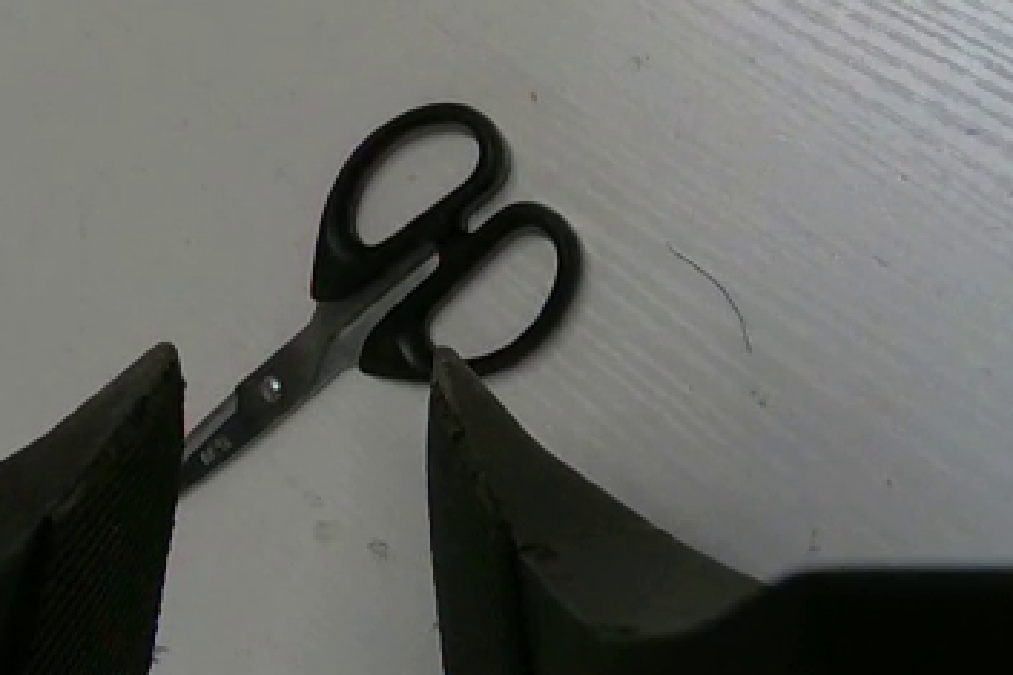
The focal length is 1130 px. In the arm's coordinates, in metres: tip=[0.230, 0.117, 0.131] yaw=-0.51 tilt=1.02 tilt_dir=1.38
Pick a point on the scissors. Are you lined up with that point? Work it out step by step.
Scissors: at (380, 300)
Where the gripper would land, going straight down: (564, 346)
Offset right in the image ≈ -0.045 m
Offset up in the image ≈ 0.009 m
Image right, in the arm's axes = (cos(yaw), sin(yaw)) = (cos(-0.51), sin(-0.51)) = (0.873, -0.488)
Image up, in the arm's axes = (-sin(yaw), cos(yaw)) = (0.488, 0.873)
Move = offset right × image right + offset up × image up = -0.045 × (0.873, -0.488) + 0.009 × (0.488, 0.873) = (-0.035, 0.030) m
Goal = tip + move = (0.230, 0.117) + (-0.035, 0.030) = (0.195, 0.147) m
Length of the move = √((-0.035)² + 0.030²) = 0.046 m
Lined up (within 0.02 m)? 0.046 ≥ 0.02, so no
